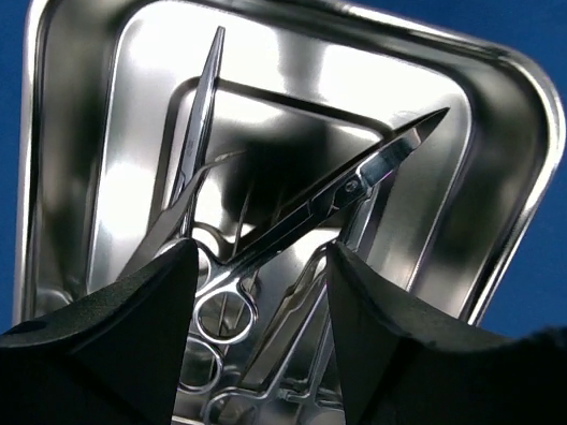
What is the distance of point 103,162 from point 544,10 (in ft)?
0.584

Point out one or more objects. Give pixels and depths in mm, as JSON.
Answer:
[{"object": "steel tray", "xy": [70, 78], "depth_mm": 139}, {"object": "clamps", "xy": [359, 217], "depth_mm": 176}]

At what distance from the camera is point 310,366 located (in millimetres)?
204

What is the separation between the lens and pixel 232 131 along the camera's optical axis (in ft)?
0.547

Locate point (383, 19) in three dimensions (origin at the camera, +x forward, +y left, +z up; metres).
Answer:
(0.114, -0.028, 0.053)

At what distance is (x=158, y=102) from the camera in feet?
0.538

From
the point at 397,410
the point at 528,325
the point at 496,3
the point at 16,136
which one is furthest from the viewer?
the point at 528,325

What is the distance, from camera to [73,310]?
8.5cm

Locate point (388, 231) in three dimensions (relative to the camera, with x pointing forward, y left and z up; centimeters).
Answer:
(17.9, -4.4, -0.8)

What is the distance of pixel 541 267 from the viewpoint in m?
0.185

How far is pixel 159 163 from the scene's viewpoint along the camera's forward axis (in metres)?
0.173

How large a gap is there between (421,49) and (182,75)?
0.088 meters

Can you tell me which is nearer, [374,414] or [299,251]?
[374,414]

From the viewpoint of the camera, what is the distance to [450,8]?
0.491 ft

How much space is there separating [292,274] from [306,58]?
0.090 metres

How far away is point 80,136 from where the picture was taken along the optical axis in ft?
0.521

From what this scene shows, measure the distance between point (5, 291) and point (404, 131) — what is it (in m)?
0.194

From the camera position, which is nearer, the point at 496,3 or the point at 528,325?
the point at 496,3
